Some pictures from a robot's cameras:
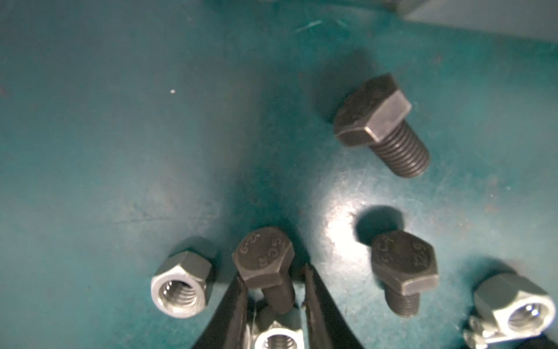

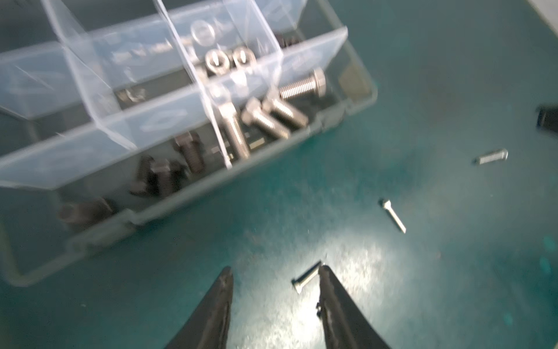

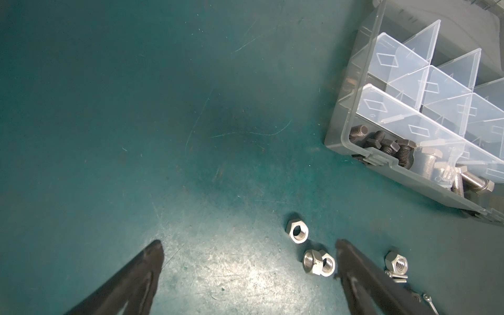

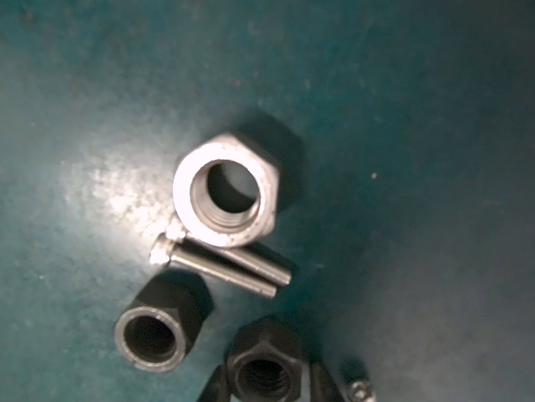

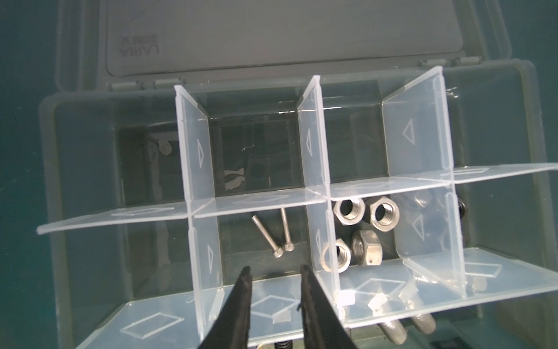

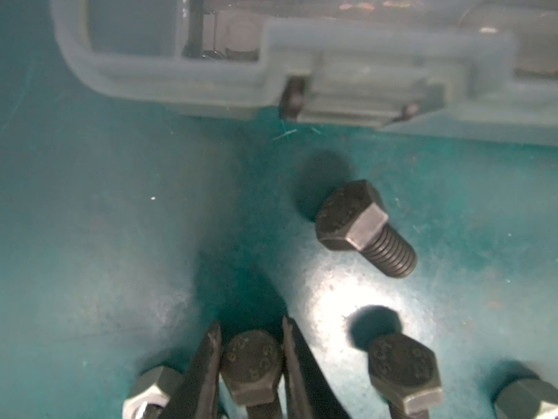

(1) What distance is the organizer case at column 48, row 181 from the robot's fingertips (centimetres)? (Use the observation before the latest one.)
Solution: 12.9 cm
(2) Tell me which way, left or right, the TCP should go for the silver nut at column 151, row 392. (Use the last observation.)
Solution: left
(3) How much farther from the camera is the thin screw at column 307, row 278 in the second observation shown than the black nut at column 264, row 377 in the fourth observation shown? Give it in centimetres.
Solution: 9.4 cm
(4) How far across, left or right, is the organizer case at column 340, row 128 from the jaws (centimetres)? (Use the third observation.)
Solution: right 11.1 cm
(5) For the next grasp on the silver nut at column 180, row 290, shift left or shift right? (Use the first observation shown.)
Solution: left
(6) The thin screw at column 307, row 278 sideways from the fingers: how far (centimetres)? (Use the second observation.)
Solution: right 3.1 cm
